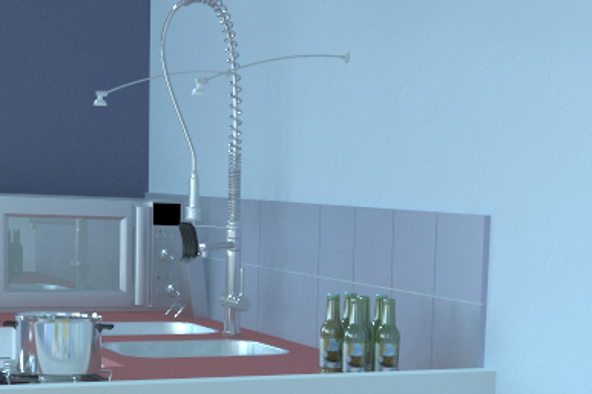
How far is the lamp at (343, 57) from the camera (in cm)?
326.1
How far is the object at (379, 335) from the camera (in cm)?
296.7
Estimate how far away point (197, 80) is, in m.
3.882
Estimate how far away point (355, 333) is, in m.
2.834
